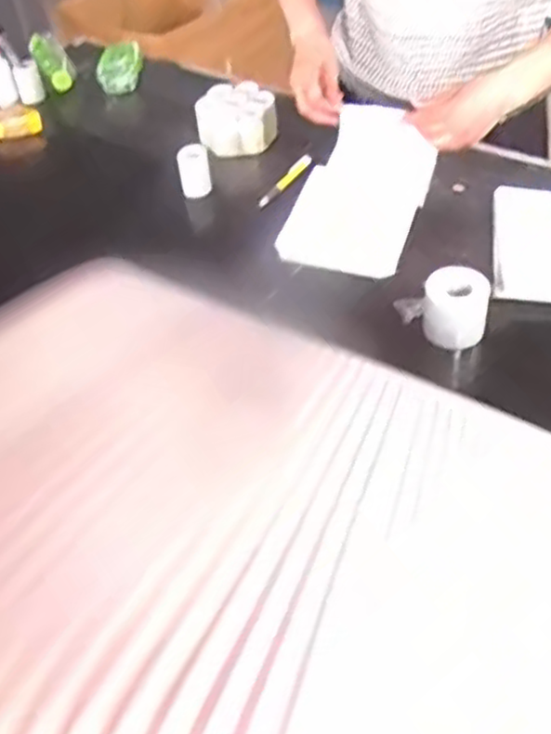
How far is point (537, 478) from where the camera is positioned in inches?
18.23

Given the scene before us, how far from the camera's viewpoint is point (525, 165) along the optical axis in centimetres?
103.2

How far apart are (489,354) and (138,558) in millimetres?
569

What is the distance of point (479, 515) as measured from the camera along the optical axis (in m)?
0.426

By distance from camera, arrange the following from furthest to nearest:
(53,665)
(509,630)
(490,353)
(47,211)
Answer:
(47,211), (490,353), (509,630), (53,665)

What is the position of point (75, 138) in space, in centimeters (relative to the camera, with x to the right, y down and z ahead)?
(-32.8, -37.4, 119.1)

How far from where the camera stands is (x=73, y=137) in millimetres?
1194

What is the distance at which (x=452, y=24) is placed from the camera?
1.039 meters

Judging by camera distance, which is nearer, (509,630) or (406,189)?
(509,630)

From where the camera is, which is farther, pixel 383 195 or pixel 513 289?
pixel 383 195

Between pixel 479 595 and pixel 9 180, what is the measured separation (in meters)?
1.008

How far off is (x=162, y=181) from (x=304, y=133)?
252 millimetres

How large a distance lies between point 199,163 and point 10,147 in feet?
1.203

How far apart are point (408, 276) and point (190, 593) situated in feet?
1.892

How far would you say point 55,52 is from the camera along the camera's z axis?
1.261 m

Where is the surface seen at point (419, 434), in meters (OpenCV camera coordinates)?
(0.085, 0.039, 0.443)

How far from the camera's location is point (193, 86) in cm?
122.8

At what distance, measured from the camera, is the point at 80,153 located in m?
1.180

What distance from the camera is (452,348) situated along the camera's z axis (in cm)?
80.7

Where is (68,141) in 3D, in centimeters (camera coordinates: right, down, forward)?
(-34.0, -37.0, 119.4)

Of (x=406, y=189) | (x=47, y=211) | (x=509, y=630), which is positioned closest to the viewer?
(x=509, y=630)

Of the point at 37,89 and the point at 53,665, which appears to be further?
the point at 37,89

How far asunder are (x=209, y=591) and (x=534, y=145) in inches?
43.78
